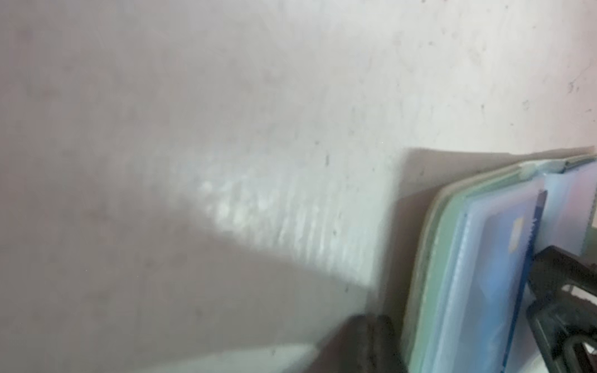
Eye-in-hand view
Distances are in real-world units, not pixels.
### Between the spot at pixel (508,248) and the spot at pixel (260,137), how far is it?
9.7 cm

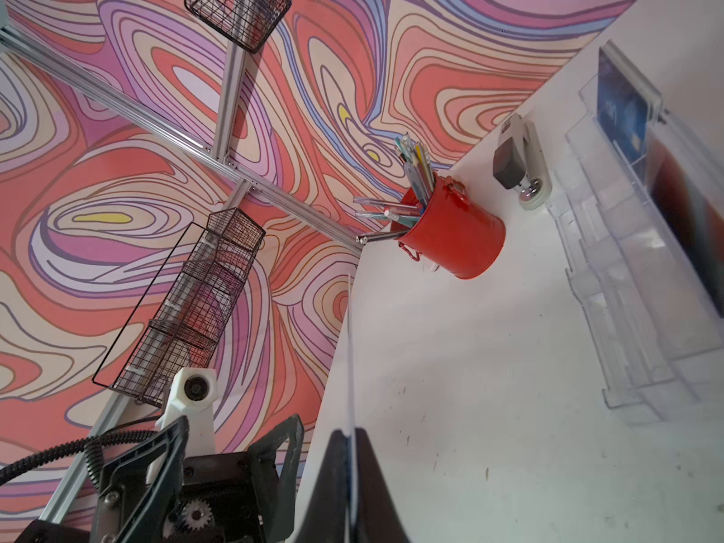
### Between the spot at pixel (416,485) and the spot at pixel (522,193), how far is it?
34.5 cm

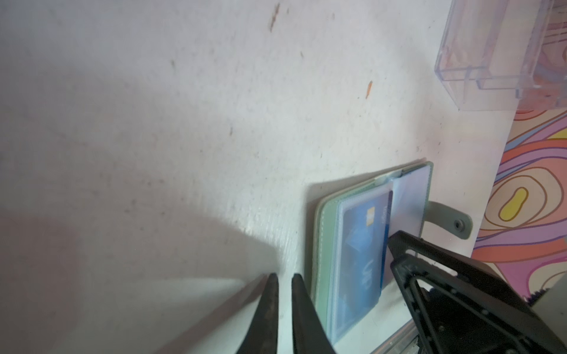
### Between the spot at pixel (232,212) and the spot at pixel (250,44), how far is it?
5.9 cm

